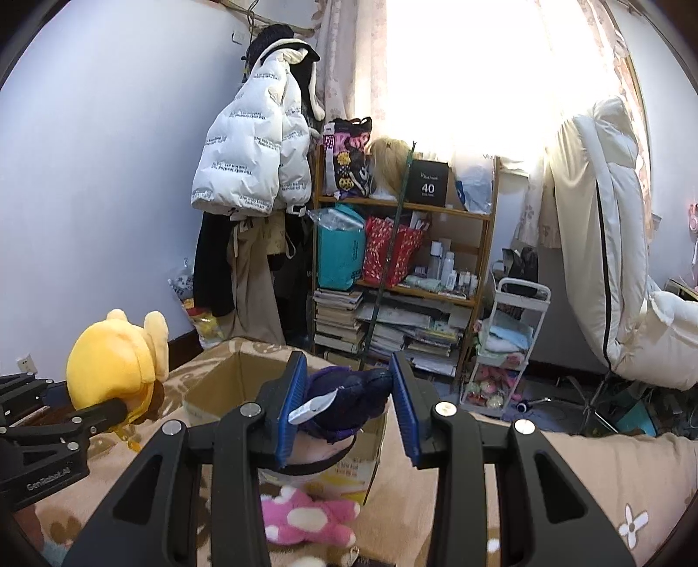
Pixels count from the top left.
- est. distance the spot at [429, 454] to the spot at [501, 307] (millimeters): 1094
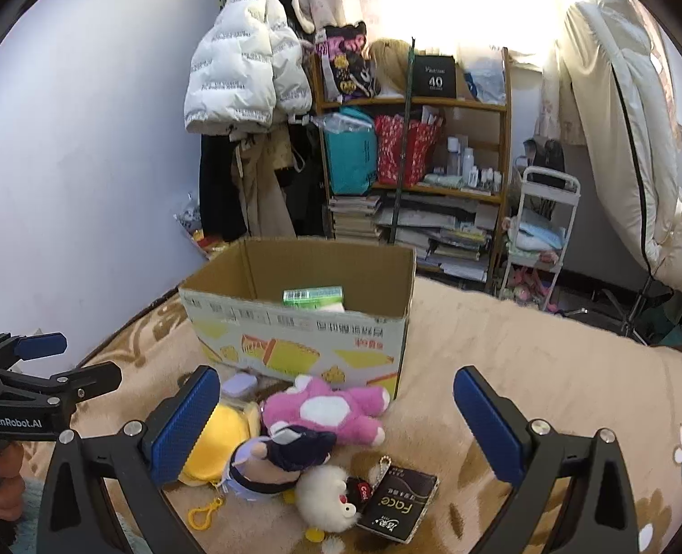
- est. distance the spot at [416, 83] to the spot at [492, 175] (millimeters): 426
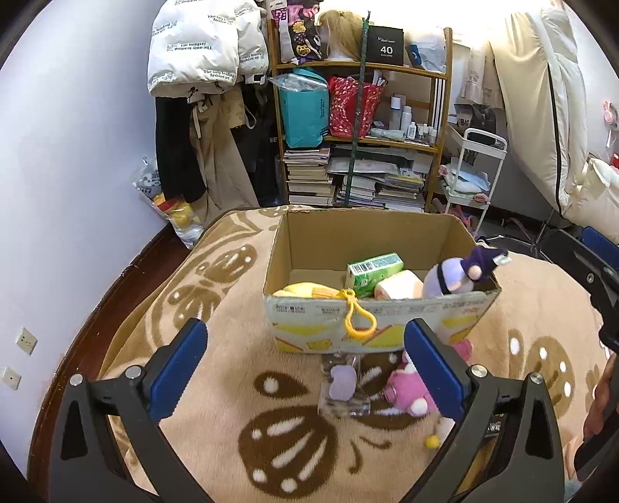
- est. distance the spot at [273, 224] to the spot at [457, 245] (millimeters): 349
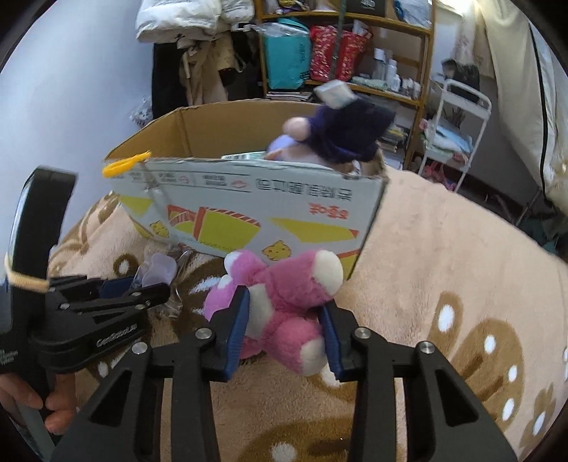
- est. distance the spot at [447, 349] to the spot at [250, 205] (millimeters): 217
